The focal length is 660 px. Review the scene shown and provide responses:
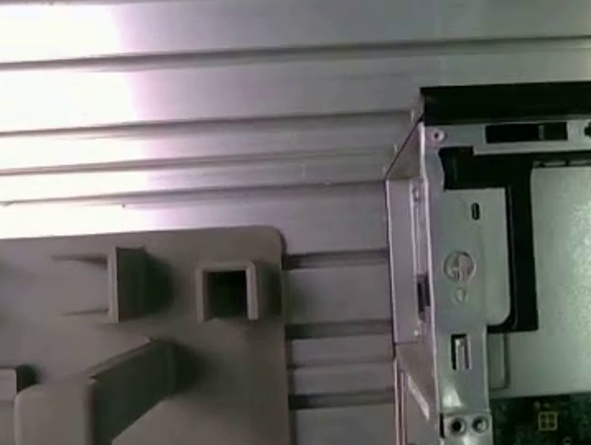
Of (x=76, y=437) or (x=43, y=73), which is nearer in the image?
(x=76, y=437)

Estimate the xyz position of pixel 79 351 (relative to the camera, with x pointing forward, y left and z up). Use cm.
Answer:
(37.1, 11.8, -7.2)

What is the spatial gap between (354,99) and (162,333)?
17.1 cm

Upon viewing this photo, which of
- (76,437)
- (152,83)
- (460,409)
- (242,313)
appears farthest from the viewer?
(152,83)

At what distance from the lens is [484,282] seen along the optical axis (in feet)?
0.654

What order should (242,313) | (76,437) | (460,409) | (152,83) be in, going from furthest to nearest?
(152,83) > (242,313) > (76,437) > (460,409)

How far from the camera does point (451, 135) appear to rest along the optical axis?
0.674ft

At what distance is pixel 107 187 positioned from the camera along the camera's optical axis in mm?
383

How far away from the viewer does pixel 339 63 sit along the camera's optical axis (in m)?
0.378

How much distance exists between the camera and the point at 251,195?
0.377 metres

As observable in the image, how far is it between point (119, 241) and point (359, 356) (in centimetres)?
15.0

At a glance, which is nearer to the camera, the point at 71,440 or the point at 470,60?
the point at 71,440

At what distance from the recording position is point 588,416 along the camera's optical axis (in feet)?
1.123

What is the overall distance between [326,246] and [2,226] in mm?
185

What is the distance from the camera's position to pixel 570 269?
20.9 cm

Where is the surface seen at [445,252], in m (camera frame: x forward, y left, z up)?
(0.200, -0.047, -0.009)

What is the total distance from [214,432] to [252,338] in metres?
0.056

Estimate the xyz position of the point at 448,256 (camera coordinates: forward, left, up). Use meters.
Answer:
(0.200, -0.048, -0.011)

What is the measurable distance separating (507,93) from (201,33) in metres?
0.228

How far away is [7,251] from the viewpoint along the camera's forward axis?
14.84 inches

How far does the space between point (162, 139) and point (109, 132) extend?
3.1 centimetres

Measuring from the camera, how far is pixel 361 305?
369mm

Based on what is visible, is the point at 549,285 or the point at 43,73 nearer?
the point at 549,285
